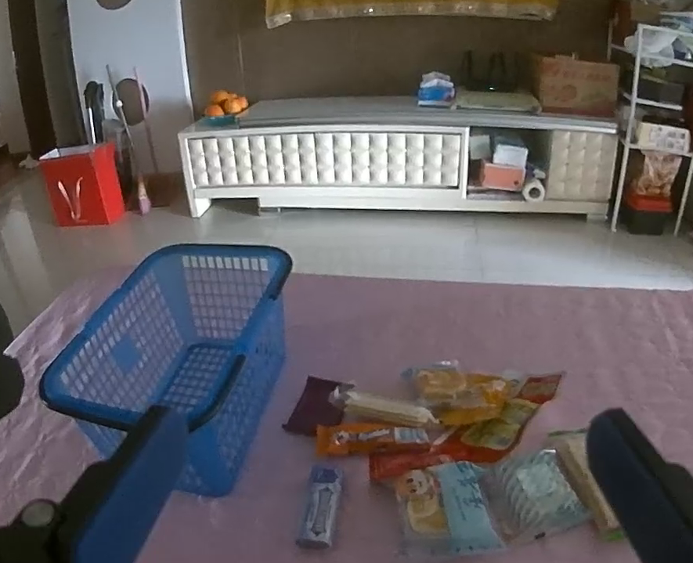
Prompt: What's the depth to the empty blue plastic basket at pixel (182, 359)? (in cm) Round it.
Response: about 56 cm

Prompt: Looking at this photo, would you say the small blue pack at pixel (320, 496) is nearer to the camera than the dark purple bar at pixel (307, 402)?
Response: yes

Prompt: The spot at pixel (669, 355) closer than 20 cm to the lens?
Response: no

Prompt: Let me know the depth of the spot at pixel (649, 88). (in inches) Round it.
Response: about 53 in

